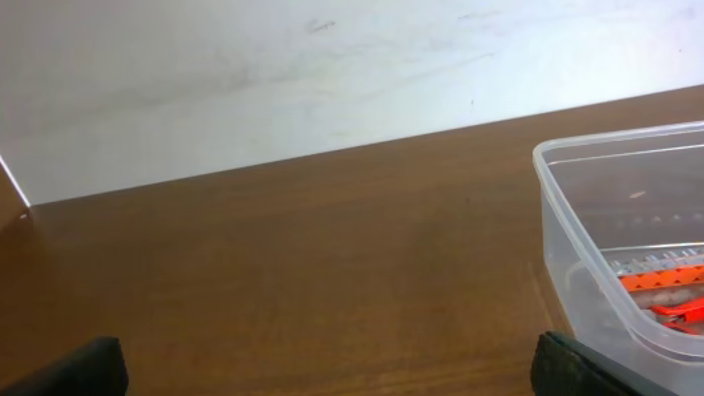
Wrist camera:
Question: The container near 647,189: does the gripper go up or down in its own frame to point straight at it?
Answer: down

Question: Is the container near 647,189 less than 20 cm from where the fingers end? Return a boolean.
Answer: false

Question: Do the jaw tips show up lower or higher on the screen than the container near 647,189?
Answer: lower

